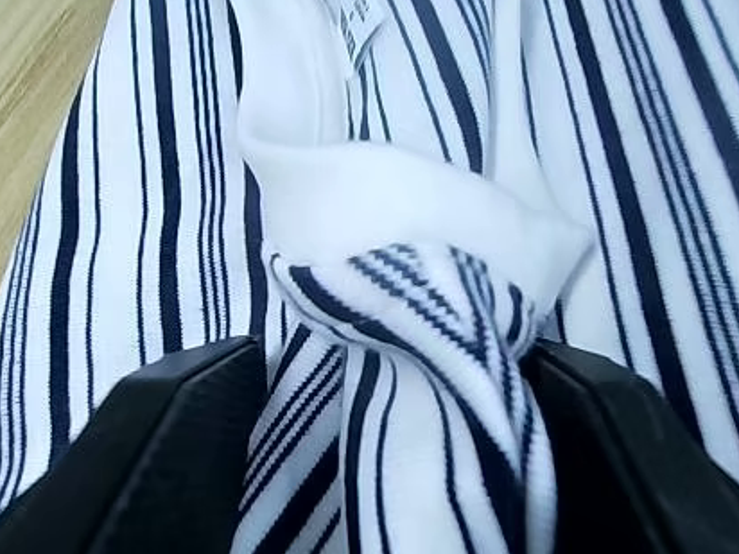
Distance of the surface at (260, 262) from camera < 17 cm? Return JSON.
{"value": true}
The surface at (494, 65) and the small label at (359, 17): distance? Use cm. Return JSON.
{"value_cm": 3.2}
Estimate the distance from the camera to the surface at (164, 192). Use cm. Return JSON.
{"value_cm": 12.6}
